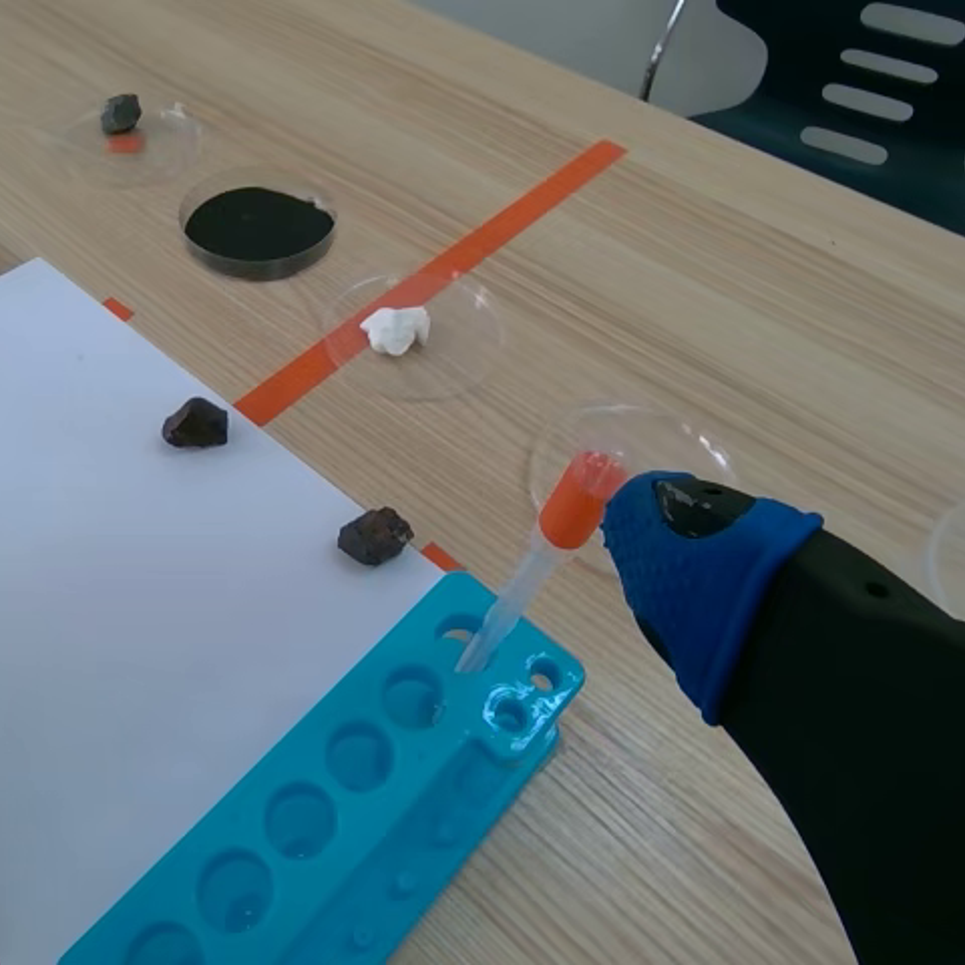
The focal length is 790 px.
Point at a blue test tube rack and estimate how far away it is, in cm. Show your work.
Location: (332, 823)
Edges: (263, 757), (422, 917)
Size in pixels = √((422 - 263)² + (917 - 757)²) = 226 px
Physical size ≈ 6.8 cm
Distance from the camera = focal length × physical size / size in pixels = 790 × 6.8 / 226 = 23.8 cm
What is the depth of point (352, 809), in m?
0.242
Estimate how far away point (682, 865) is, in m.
0.256
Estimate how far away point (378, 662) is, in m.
0.264
